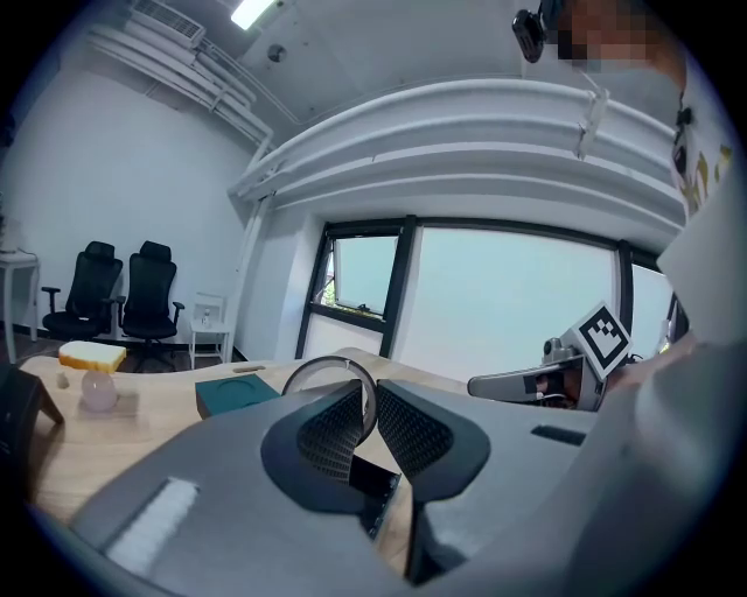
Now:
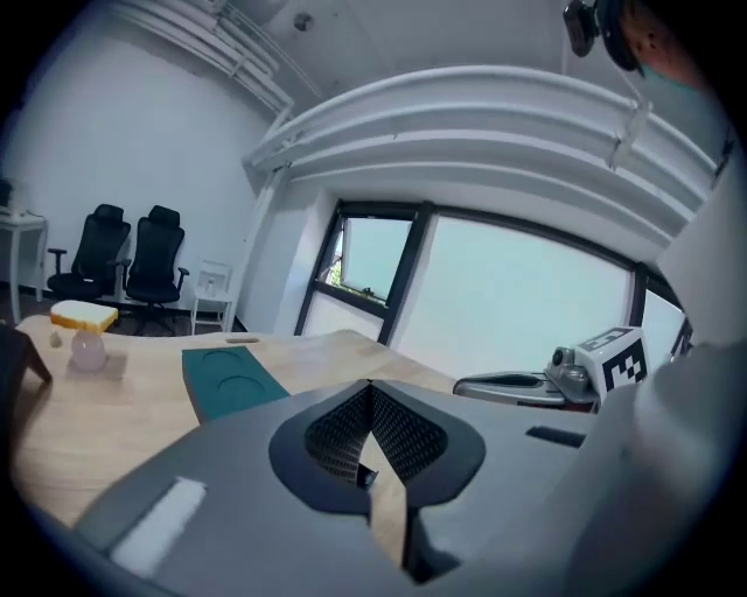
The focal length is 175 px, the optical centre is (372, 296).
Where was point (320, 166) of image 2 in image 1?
[304, 191]
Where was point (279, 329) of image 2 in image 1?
[280, 354]
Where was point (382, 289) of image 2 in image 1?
[377, 304]
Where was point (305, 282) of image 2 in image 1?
[300, 306]
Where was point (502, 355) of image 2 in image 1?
[502, 351]
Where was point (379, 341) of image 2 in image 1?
[381, 354]
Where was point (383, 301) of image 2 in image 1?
[379, 315]
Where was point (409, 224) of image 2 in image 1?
[395, 239]
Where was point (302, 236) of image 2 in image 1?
[294, 261]
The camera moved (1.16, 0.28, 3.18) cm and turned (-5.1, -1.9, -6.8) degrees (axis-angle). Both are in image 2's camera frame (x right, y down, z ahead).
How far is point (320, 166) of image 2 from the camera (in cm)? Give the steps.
Same point in image 1: (304, 191)
Lens distortion: too large to triangulate
Depth: about 149.9 cm
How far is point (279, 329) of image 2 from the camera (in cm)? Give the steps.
Same point in image 1: (280, 354)
Lens distortion: too large to triangulate
Depth: about 159.7 cm
